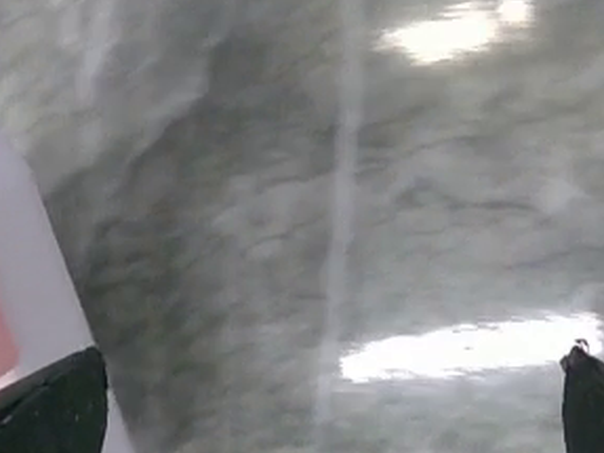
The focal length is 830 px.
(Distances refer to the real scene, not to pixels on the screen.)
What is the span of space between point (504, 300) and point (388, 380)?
5.2 centimetres

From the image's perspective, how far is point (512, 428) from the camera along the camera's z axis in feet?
0.85

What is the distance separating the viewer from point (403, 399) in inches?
10.92

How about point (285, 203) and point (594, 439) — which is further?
point (285, 203)

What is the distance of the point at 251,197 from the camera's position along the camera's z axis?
0.29m

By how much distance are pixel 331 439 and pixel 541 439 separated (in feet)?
0.25

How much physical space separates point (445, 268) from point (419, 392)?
4.5 centimetres

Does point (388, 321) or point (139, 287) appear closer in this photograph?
point (388, 321)

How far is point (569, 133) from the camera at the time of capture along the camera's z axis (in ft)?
0.76

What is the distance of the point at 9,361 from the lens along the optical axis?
24.3 centimetres

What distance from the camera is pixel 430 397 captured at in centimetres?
27.2

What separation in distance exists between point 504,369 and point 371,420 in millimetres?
54

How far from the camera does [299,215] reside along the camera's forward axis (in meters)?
0.28

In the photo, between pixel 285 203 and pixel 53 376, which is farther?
pixel 285 203

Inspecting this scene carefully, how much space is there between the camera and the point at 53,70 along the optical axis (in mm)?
319

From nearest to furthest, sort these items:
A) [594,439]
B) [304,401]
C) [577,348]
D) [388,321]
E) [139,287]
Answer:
[594,439], [577,348], [388,321], [304,401], [139,287]

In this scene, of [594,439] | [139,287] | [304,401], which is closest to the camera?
[594,439]

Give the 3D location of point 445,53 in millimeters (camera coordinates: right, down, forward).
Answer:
(42, -51, 245)

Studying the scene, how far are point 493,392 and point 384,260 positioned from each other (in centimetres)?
5.6

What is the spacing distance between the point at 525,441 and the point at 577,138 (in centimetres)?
9.8

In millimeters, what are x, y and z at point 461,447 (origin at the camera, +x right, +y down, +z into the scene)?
(54, 74, 271)

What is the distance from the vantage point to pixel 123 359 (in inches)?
13.20

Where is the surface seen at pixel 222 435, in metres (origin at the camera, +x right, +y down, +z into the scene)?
(-0.031, 0.081, 0.320)
